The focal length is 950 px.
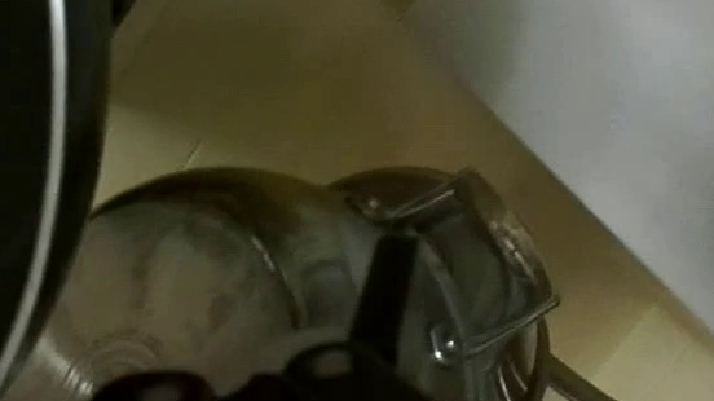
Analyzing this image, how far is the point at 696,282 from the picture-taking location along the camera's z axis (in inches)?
18.17

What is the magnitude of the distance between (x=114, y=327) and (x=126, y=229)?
0.148 ft

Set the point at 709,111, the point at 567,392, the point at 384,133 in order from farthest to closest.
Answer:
the point at 384,133 → the point at 567,392 → the point at 709,111

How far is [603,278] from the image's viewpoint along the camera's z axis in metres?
0.79

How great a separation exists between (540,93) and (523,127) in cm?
2.2

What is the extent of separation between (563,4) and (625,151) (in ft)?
0.32

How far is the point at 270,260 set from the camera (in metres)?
0.40

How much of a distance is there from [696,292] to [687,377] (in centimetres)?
49.5

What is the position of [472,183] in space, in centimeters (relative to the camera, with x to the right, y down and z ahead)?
(5.8, -0.9, 46.8)

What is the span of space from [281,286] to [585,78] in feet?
0.75

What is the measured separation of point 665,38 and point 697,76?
0.03 metres

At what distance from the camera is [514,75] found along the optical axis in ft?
1.82

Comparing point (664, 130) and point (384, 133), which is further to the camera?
point (384, 133)

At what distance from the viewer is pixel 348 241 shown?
428 mm

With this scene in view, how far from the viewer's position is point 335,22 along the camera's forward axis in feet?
2.10

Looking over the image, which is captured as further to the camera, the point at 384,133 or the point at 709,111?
the point at 384,133

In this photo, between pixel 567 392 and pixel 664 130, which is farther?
pixel 567 392

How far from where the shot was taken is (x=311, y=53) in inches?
25.48

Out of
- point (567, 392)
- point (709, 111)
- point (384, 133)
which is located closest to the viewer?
point (709, 111)

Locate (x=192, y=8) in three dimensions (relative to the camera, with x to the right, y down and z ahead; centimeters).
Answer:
(-9.7, -11.6, 58.9)

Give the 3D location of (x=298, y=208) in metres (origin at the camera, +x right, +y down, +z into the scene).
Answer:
(-0.025, 0.004, 0.433)

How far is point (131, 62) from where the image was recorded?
1.956 feet

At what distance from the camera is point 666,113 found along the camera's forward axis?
18.97 inches
